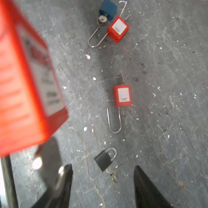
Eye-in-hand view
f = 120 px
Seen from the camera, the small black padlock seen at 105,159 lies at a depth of 26 centimeters.
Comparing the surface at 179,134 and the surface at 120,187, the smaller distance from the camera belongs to the surface at 120,187.
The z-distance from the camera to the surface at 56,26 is 27 centimeters.
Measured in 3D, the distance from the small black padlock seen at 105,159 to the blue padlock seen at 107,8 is 34 centimeters.
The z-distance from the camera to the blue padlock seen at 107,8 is 29 centimeters.
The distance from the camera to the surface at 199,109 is 36 centimeters.
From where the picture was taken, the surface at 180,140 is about 33 centimeters away.
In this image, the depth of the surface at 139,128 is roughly 30 centimeters.
